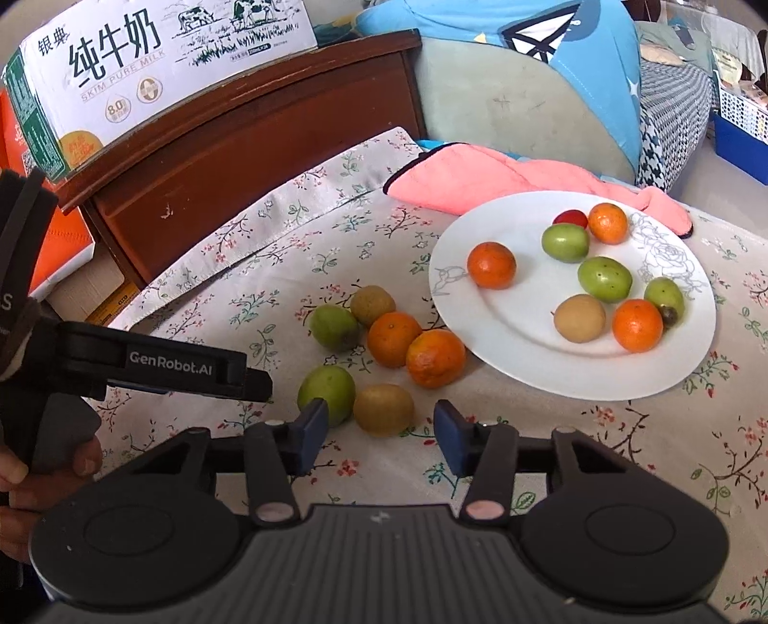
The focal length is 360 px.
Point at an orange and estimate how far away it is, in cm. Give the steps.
Location: (436, 360)
Edge pixels: (408, 371), (462, 344)
Apparent size = √((462 - 408)² + (371 - 344)²) = 60 px
Physical size ≈ 3.1 cm
Depth = focal length × physical size / apparent size = 360 × 3.1 / 60 = 18.6 cm
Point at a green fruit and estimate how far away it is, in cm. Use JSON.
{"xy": [604, 278], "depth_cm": 18.1}
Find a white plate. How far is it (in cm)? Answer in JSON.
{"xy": [508, 328], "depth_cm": 19.5}
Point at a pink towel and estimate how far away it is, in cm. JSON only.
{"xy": [451, 178], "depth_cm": 31.4}
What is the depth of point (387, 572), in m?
0.043
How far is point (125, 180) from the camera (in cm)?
27.1
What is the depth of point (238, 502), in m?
0.168
